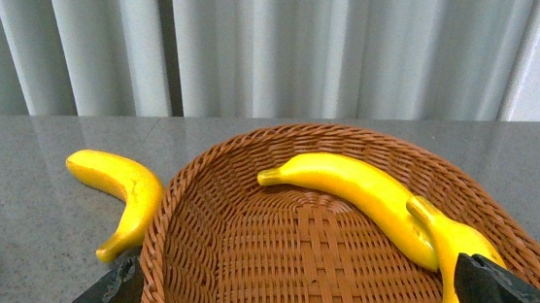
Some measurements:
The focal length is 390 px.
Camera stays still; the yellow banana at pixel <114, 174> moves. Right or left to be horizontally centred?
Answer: right
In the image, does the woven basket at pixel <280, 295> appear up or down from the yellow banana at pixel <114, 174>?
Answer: down
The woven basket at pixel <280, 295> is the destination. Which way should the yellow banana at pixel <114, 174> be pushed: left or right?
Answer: right
